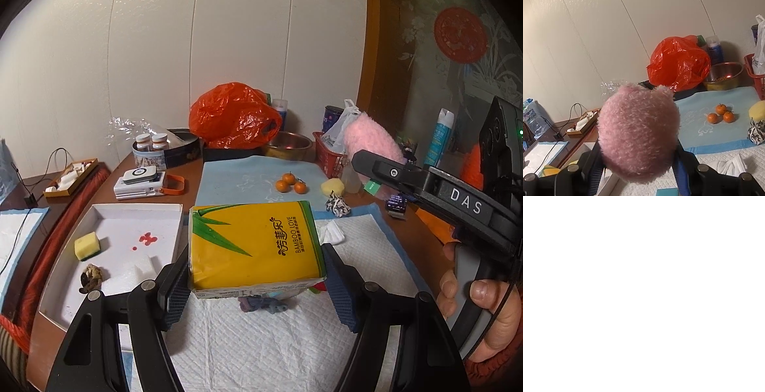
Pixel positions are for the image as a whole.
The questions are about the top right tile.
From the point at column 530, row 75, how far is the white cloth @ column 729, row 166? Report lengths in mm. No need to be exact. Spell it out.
one thousand eight hundred sixty-nine millimetres
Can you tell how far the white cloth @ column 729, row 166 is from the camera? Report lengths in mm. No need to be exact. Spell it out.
two hundred fifty-six millimetres
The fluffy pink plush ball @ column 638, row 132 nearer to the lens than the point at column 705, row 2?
yes
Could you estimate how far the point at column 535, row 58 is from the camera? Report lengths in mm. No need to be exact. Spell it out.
one thousand two hundred fifteen millimetres
